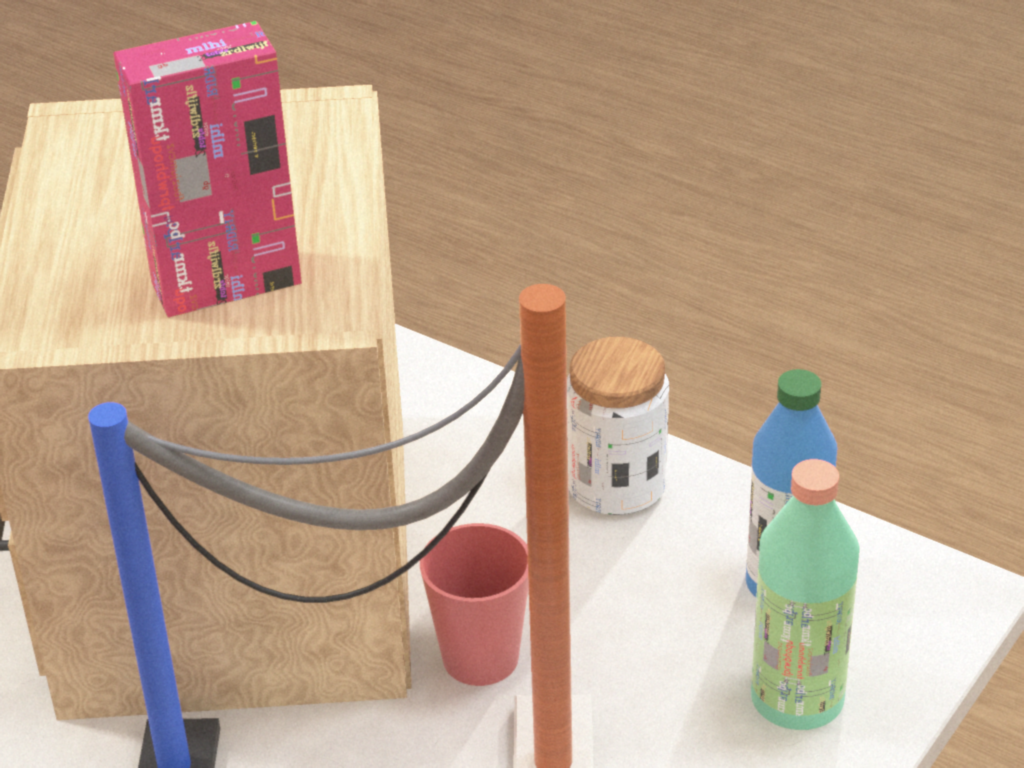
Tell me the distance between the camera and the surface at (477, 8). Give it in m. 3.5
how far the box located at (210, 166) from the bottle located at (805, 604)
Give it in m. 0.5
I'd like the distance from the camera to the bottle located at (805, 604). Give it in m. 1.4
